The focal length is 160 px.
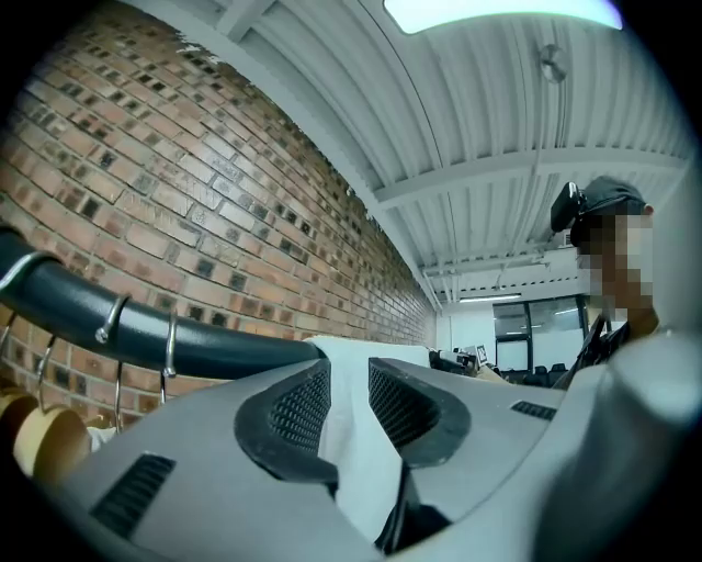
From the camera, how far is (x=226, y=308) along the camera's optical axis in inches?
15.31

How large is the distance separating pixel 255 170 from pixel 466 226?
7.081 feet

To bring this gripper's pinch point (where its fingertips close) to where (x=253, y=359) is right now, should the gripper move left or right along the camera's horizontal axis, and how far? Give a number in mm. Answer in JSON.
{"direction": "left", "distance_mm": 63}

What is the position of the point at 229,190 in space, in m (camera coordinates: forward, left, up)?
(0.405, 0.361, 0.272)

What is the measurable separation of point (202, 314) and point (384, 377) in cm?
45.9

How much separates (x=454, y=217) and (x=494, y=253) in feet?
3.464

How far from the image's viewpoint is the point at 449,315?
3.494 meters

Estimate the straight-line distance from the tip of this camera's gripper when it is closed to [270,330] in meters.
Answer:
0.471

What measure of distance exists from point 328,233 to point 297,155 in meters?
0.397

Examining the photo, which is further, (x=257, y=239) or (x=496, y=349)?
(x=496, y=349)

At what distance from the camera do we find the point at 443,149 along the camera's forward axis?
3.285 feet

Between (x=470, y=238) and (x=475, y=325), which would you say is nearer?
(x=470, y=238)

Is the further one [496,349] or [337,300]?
[496,349]

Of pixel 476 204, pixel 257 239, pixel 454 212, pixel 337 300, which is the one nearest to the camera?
pixel 257 239

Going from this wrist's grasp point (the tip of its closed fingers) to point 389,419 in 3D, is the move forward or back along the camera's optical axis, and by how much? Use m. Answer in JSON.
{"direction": "back", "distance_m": 0.023}

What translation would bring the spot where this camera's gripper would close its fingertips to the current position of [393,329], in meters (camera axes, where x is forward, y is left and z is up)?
(1.220, -0.363, -0.365)

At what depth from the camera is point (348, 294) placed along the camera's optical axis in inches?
33.78

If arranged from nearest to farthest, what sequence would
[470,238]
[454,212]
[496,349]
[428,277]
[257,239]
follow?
[257,239]
[454,212]
[470,238]
[428,277]
[496,349]

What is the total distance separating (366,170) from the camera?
52.73 inches

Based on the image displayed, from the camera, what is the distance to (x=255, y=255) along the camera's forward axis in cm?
47.3

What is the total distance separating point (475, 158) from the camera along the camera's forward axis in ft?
3.213

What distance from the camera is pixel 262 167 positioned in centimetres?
49.8

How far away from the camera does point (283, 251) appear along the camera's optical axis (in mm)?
562

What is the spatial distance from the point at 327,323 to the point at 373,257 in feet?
2.037

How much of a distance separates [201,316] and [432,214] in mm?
2043

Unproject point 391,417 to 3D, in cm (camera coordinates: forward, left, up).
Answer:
(8.6, -2.7, -8.8)

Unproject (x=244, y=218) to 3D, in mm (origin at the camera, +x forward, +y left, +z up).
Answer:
(447, 323, 188)
